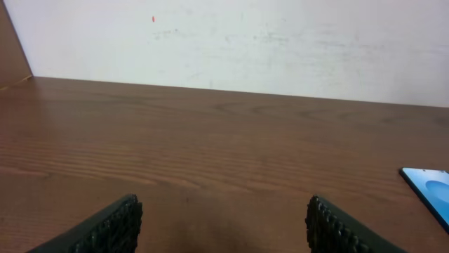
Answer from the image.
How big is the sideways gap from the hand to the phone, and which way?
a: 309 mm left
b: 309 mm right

b

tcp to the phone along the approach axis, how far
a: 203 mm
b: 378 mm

a

